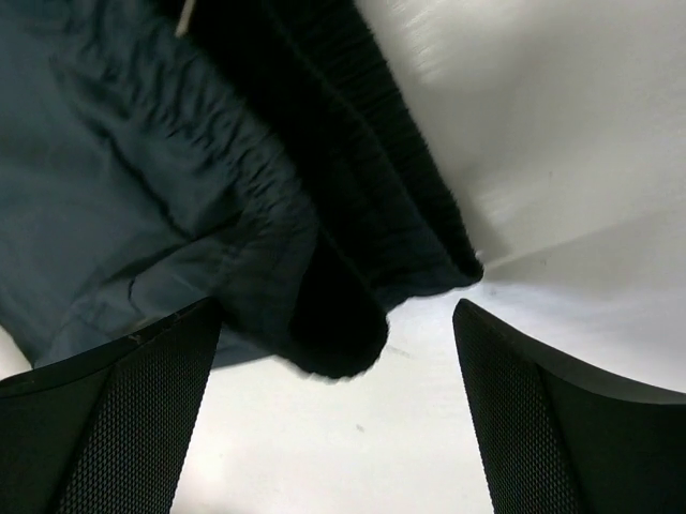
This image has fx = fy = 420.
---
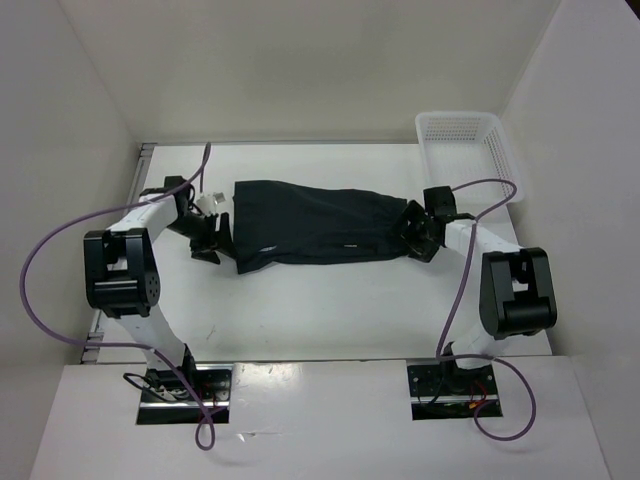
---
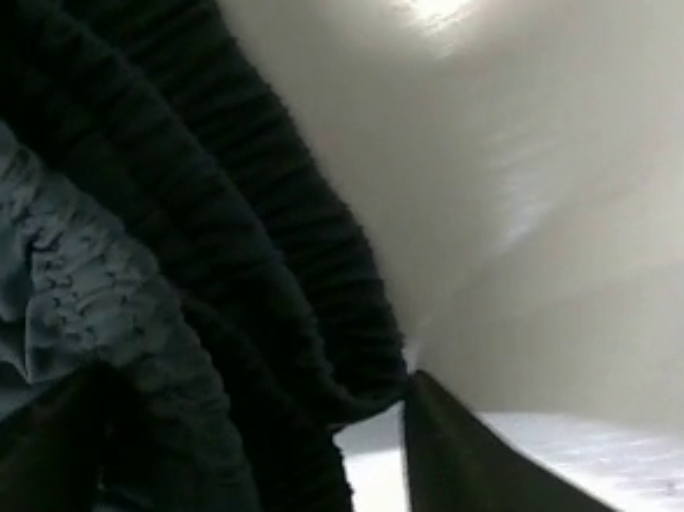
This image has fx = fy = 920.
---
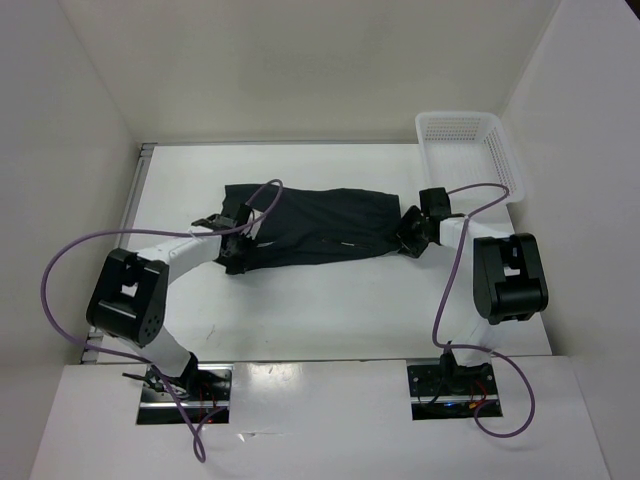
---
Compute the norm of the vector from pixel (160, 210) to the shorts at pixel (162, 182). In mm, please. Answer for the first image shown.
approx 16 millimeters
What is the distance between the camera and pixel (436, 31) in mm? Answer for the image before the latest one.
123 millimeters.
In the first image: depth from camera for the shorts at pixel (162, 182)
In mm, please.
The depth is 174 millimeters.
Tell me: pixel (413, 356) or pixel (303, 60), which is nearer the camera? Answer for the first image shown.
That would be pixel (303, 60).
